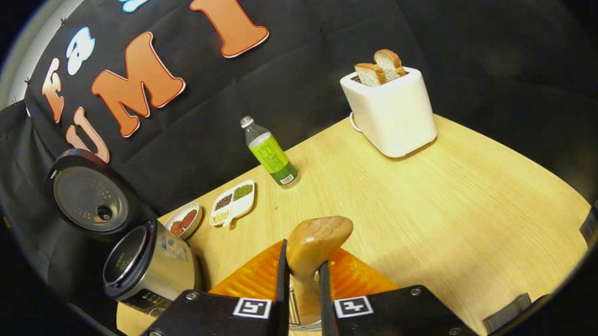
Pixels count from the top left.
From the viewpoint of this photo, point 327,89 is 648 mm away.
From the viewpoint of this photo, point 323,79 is 626 mm away.
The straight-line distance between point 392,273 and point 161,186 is 894 mm.
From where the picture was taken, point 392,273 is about 220 mm away.
